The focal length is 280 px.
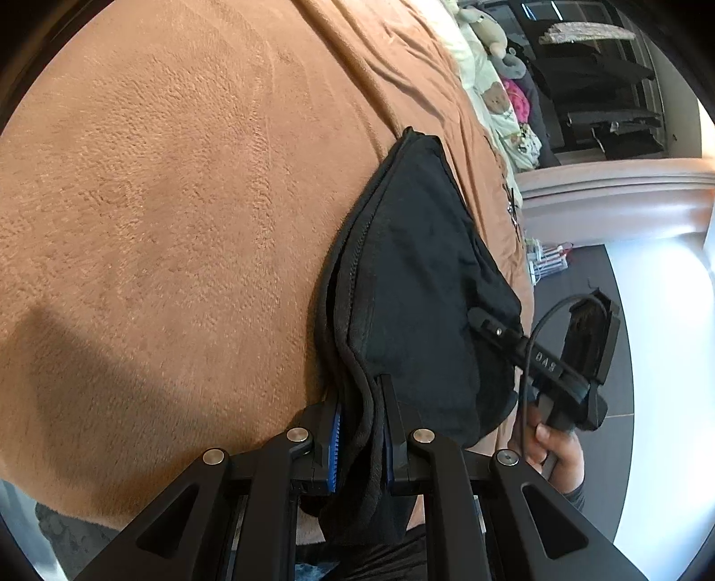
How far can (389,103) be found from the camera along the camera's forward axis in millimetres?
202

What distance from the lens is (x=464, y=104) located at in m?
0.544

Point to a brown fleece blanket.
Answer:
(157, 201)

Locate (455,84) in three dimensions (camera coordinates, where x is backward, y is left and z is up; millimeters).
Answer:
(-523, -260, 605)

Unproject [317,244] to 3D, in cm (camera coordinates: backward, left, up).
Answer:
(-13.3, 2.1, 3.1)

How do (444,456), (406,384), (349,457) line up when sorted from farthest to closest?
(406,384) → (349,457) → (444,456)

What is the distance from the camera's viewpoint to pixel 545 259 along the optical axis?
157.8 centimetres

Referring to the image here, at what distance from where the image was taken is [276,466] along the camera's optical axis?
6.2cm

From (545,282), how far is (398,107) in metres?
1.950

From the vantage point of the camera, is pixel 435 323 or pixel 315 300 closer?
pixel 315 300

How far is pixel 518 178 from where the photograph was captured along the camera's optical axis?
1365 millimetres

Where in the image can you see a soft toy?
(485, 27)

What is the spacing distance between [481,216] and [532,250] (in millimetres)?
1406

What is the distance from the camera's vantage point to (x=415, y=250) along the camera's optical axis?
0.182m

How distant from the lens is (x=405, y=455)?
7.0 centimetres

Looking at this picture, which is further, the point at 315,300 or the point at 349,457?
the point at 315,300

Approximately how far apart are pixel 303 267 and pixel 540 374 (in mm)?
178

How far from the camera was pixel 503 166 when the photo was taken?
0.788 metres

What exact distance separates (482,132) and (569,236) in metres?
1.369
